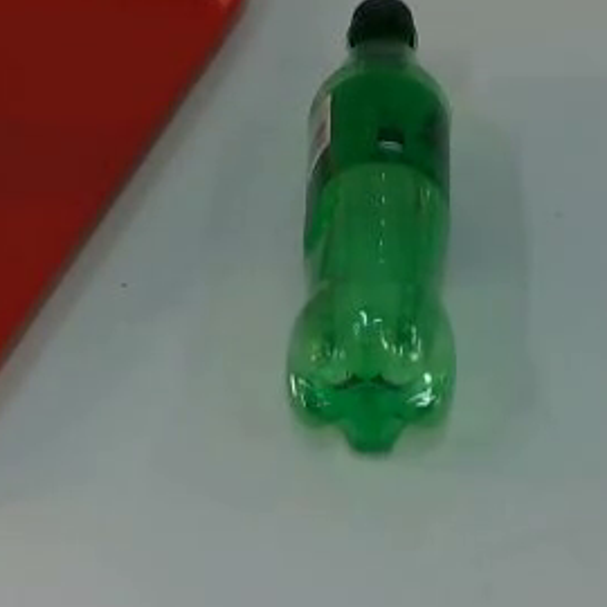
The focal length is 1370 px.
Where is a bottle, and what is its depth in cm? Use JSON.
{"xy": [369, 356], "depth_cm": 47.4}
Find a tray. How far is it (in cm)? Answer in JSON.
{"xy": [1, 34], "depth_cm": 68.9}
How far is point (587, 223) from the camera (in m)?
0.582
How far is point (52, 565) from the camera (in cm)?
47.9
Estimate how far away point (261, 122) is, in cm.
63.9
